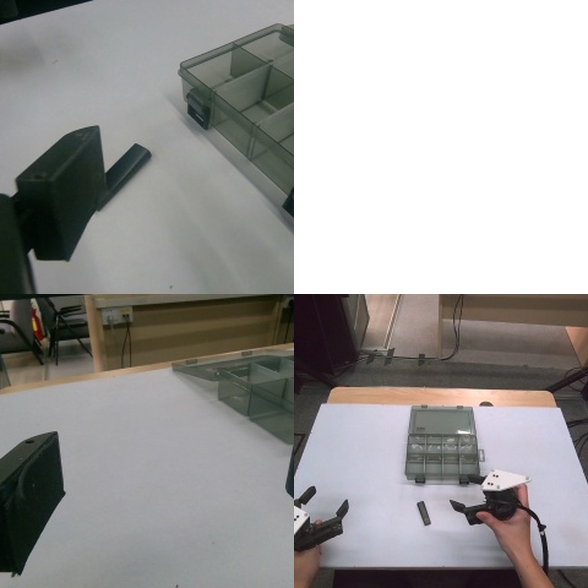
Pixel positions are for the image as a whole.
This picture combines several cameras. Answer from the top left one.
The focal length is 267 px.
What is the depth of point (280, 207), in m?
0.189
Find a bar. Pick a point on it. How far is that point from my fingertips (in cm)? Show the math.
Where the fingertips would meet: pixel (204, 167), depth ≈ 11.2 cm
Bar: pixel (126, 166), depth ≈ 20.8 cm
Ahead = object depth − fingertip depth = 20.8 − 11.2 = 9.6 cm
Right of the fingertips ≈ -5.3 cm
Down from the fingertips ≈ 0.6 cm
Straight-line distance = √(ahead² + right² + down²) = √(9.6² + (-5.3)² + 0.6²) = 11.0 cm
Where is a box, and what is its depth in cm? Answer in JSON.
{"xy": [236, 131], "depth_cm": 20.7}
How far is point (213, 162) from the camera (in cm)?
21.7
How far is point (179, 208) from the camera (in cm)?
19.2
